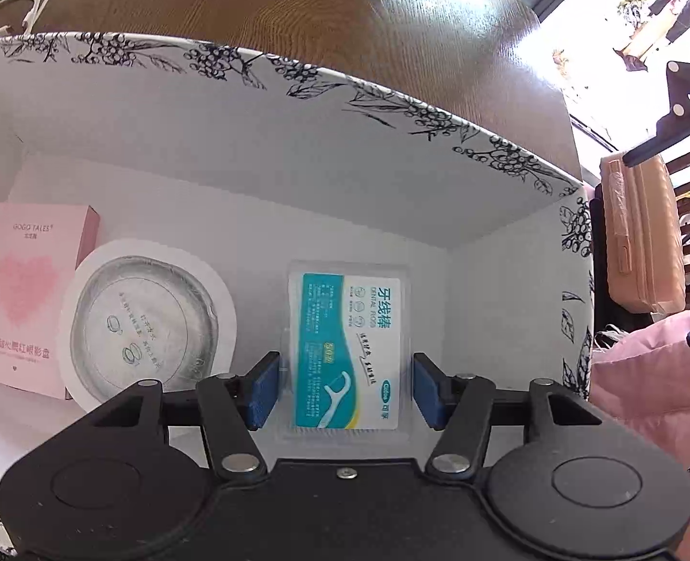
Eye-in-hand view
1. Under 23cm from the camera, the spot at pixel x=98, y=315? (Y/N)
Y
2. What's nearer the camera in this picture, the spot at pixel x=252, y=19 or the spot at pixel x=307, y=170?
spot at pixel x=307, y=170
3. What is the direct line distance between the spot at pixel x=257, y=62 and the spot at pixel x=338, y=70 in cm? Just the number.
13.6
